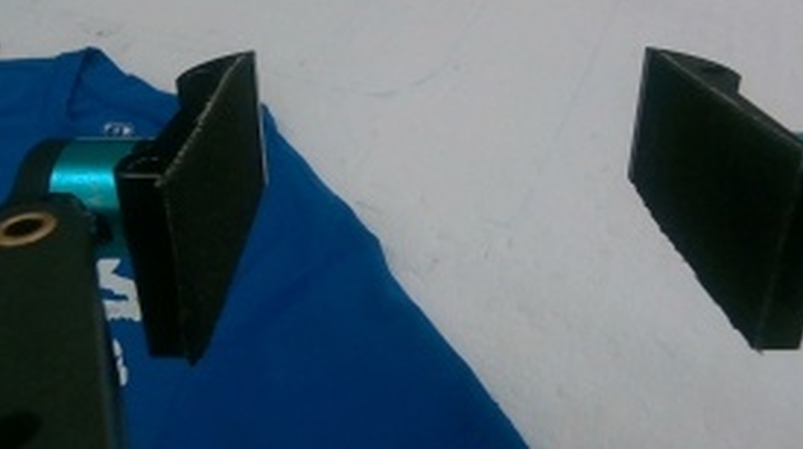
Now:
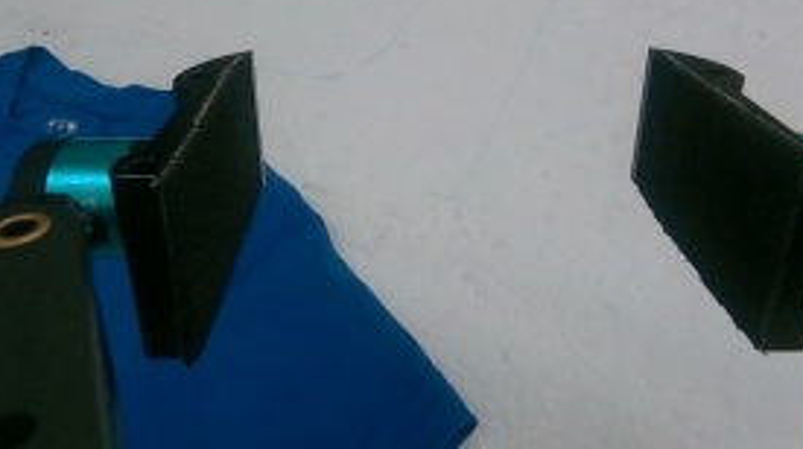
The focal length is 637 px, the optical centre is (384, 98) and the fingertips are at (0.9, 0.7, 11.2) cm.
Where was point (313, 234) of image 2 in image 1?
[368, 255]
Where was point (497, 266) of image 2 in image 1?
[552, 298]
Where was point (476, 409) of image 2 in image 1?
[532, 442]
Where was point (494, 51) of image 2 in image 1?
[547, 77]
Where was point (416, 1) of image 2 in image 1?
[467, 22]
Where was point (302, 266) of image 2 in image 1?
[356, 287]
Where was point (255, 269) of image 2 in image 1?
[310, 287]
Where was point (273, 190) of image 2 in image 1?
[324, 207]
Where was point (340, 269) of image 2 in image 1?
[394, 291]
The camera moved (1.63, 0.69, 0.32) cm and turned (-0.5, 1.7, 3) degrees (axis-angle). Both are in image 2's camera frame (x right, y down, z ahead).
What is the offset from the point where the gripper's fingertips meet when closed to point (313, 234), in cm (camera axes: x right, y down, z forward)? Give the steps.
Same point in image 1: (368, 255)
Lens distortion: small
Without the rotation = (368, 255) rotated by (0.5, -1.7, -3) degrees = (357, 250)
Shift in x = 357 - 313 = 44 px
Pixels from centre = 357 - 384 = -27 px
Depth = (focal length * move right - pixels from centre * move ahead) / shift = (637 * 1.63 - (-27) * 0.32) / 44 = (1038.31 - (-8.64)) / 44 = 1046.95 / 44 = 23.8 cm
Right of the camera = (x - centre x) * depth / focal length = (313 - 384) * 23.8 / 637 = -2.7 cm
Down from the camera = (y - centre y) * depth / focal length = (234 - 98) * 23.8 / 637 = 5.1 cm
Offset = (right, down, depth) - fingertips = (-2.7, 5.1, 23.8) - (0.9, 0.7, 11.2) = (-3.6, 4.4, 12.6) cm
Is that point where the fingertips would close? no
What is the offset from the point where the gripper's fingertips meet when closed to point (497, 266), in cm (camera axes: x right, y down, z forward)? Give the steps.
Same point in image 1: (552, 298)
Lens distortion: small
Without the rotation = (552, 298) rotated by (0.5, -1.7, -3) degrees = (541, 282)
Shift in x = 541 - 497 = 44 px
Pixels from centre = 541 - 384 = 157 px
Depth = (focal length * move right - pixels from centre * move ahead) / shift = (637 * 1.63 - 157 * 0.32) / 44 = (1038.31 - 50.24) / 44 = 988.07 / 44 = 22.5 cm
Right of the camera = (x - centre x) * depth / focal length = (497 - 384) * 22.5 / 637 = 4.0 cm
Down from the camera = (y - centre y) * depth / focal length = (266 - 98) * 22.5 / 637 = 5.9 cm
Offset = (right, down, depth) - fingertips = (4.0, 5.9, 22.5) - (0.9, 0.7, 11.2) = (3.1, 5.2, 11.3) cm
Is that point where the fingertips would close? no
